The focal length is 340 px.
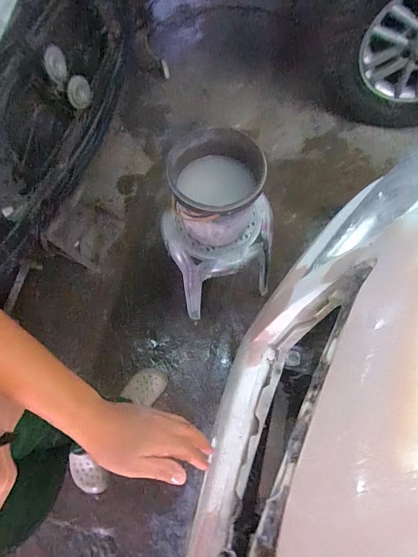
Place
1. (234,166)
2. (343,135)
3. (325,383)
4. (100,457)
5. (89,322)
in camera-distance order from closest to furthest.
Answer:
(100,457), (325,383), (234,166), (89,322), (343,135)

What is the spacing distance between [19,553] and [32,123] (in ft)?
4.46

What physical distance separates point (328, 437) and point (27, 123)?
1111 mm

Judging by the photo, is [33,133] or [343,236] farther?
[33,133]

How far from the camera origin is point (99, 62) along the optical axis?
51.65 inches

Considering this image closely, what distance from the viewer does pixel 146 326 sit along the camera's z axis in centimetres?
141.6

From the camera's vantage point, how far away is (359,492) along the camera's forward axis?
0.34 metres

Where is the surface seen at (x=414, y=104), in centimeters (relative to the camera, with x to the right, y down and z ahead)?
(96.0, -81.1, 160.8)

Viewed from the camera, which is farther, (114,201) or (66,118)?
(114,201)

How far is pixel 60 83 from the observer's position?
1.05 m

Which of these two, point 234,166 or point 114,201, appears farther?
point 114,201

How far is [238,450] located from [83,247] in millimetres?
1185

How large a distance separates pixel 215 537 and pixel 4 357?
1.567 feet

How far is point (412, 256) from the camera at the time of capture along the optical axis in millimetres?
441

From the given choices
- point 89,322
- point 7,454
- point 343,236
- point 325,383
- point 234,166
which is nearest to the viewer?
point 325,383

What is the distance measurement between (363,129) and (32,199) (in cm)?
155.1

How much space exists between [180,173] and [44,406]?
73.6 cm

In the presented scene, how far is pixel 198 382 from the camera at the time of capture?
1.30 metres

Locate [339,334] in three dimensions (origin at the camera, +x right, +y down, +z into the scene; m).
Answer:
(0.171, 0.074, 0.452)

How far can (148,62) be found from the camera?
170.7cm

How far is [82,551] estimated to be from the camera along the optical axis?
3.669ft

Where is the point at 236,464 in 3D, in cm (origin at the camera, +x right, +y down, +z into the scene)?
(4.8, 32.5, 59.9)

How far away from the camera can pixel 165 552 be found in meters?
1.12
